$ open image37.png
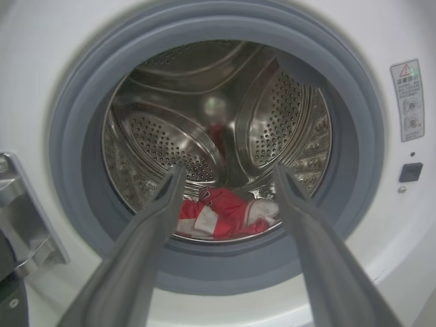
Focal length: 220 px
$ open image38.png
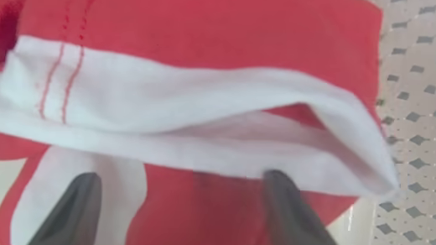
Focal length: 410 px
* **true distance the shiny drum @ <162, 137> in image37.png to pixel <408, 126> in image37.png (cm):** 54
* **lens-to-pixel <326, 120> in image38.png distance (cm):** 11
